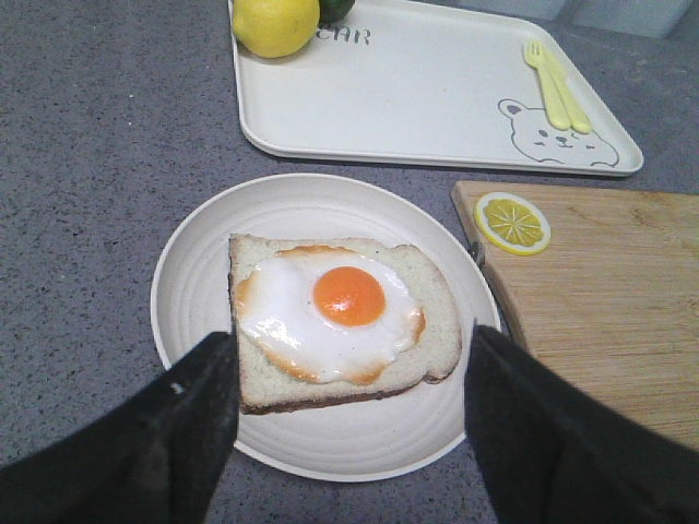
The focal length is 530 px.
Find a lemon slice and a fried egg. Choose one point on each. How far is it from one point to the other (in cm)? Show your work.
Lemon slice: at (508, 218), depth: about 39.5 cm
Fried egg: at (331, 316), depth: about 29.4 cm
Offset across the image: about 13.9 cm
Depth offset = 39.5 - 29.4 = 10.1 cm
Total distance = sqrt(offset across the image^2 + depth offset^2) = sqrt(13.9^2 + 10.1^2) = 17.2 cm
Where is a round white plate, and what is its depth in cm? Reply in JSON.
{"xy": [389, 437], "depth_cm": 28.1}
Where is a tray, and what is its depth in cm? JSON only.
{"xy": [416, 82], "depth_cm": 52.2}
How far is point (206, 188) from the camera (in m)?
0.369
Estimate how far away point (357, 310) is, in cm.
30.0
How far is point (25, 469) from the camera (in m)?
0.067
